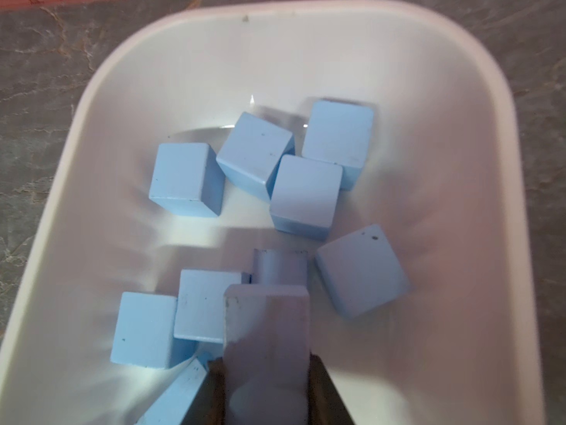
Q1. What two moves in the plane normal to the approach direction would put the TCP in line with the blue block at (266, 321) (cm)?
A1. Right: 0.1 centimetres; up: 2.6 centimetres.

